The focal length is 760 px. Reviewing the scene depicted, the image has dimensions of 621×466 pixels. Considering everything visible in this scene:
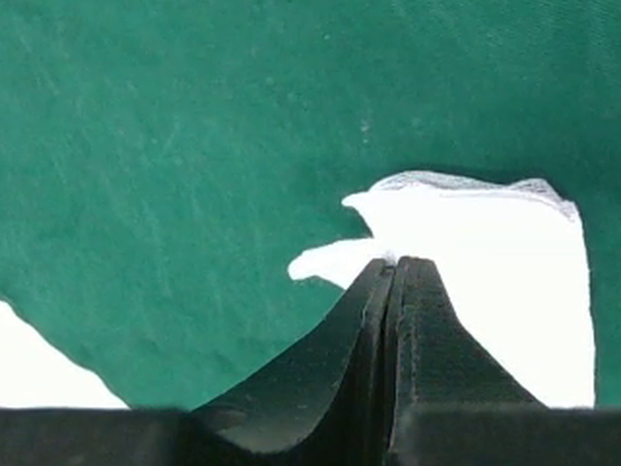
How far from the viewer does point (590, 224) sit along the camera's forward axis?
0.157 meters

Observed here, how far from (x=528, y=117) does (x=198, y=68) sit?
8.3 centimetres

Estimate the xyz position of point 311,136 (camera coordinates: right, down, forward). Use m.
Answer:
(0.001, -0.023, 0.184)

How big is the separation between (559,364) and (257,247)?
0.090 meters

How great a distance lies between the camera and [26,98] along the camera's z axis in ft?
0.762

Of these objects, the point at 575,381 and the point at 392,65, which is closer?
the point at 392,65

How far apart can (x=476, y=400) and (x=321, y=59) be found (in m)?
0.106

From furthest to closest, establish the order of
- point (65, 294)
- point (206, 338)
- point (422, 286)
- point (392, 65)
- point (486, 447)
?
1. point (65, 294)
2. point (206, 338)
3. point (392, 65)
4. point (422, 286)
5. point (486, 447)

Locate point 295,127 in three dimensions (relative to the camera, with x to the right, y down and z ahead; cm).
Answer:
(-0.3, -2.5, 18.4)

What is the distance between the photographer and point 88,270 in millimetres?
267

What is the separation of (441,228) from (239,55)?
6.2 centimetres

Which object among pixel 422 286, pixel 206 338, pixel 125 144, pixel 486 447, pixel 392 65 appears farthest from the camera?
pixel 206 338

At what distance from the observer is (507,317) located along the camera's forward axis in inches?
7.05

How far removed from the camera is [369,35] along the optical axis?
0.158 m

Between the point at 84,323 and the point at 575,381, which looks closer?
the point at 575,381

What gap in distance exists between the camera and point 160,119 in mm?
209

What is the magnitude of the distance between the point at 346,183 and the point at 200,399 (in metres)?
0.130

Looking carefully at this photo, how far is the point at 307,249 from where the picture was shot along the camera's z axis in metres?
0.210

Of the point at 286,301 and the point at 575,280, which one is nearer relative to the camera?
the point at 575,280

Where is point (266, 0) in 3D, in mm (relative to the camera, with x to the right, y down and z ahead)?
(-9, -51, 166)

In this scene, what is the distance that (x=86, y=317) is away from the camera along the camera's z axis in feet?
0.943

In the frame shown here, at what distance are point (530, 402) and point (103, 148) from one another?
0.177m

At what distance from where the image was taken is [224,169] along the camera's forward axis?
0.208m
